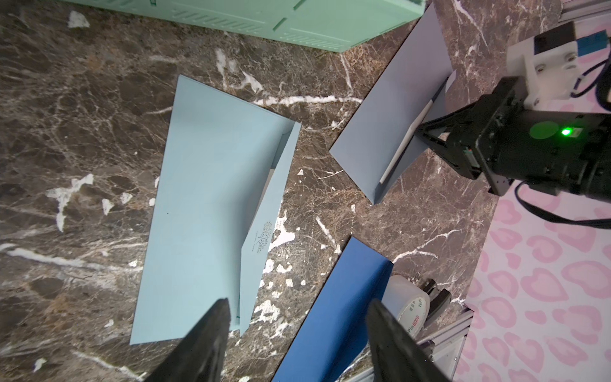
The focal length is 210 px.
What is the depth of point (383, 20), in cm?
15.3
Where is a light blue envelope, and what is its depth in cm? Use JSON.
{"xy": [230, 145], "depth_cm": 19.0}
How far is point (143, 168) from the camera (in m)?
0.164
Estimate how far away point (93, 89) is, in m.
0.141
